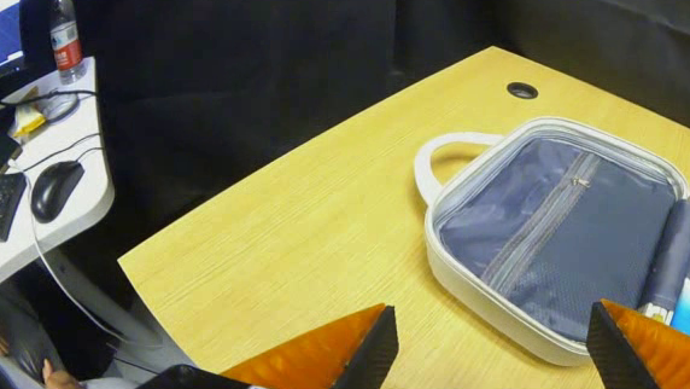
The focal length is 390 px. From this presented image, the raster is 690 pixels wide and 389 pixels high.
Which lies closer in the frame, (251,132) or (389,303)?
(389,303)

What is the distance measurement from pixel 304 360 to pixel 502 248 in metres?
0.216

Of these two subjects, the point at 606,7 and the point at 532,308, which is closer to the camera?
the point at 532,308

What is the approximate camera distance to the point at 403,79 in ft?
2.840

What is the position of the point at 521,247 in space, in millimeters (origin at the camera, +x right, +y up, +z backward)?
(136, -50, -278)

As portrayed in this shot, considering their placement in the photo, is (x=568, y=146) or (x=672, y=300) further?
(x=568, y=146)

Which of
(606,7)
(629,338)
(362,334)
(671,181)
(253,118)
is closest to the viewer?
(629,338)

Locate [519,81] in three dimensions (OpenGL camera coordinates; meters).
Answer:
(0.283, 0.216, -0.564)

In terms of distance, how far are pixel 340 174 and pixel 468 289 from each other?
0.698 feet

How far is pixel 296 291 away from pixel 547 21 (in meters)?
0.633

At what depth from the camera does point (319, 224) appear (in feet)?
1.236

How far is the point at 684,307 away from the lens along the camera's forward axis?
22.8 centimetres

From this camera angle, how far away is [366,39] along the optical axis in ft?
2.582

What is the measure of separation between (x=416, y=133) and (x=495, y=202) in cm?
18.7

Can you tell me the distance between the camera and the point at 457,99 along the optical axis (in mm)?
525

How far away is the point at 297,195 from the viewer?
1.334ft

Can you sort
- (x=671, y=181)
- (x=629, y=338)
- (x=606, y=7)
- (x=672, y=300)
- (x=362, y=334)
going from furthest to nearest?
1. (x=606, y=7)
2. (x=671, y=181)
3. (x=672, y=300)
4. (x=362, y=334)
5. (x=629, y=338)

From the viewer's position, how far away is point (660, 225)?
27.2 cm

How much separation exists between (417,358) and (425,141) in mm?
291

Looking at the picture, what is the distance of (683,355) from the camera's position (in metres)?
0.071

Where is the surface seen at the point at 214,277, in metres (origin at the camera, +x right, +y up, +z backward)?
(-0.129, -0.087, -0.341)

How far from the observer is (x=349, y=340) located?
0.414 ft

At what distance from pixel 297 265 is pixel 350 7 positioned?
639mm
